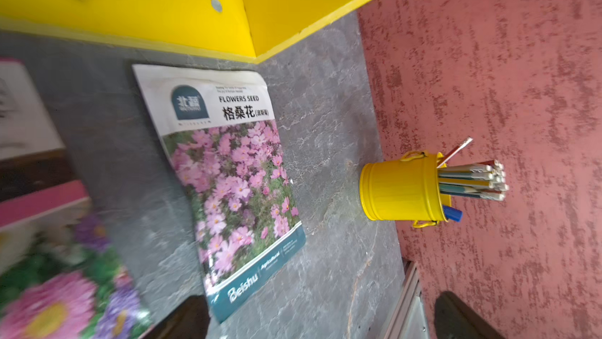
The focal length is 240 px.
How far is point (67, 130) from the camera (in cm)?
12.6
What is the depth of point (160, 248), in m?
0.155
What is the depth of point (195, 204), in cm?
16.7
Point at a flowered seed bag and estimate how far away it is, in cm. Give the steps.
Location: (212, 109)
Edge pixels: (197, 69), (265, 281)
Span in the image = sqrt((265 - 197)^2 + (281 - 69)^2) = 223 px
Physical span ≈ 17.2 cm
Distance = focal length * physical span / span in the image = 240 * 17.2 / 223 = 18.5 cm
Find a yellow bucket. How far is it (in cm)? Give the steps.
Location: (398, 185)
Edge pixels: (361, 199), (438, 185)
Span in the image = sqrt((438 - 361)^2 + (199 - 185)^2) = 78 px
Physical span ≈ 11.3 cm
Distance = focal length * physical span / span in the image = 240 * 11.3 / 78 = 34.8 cm
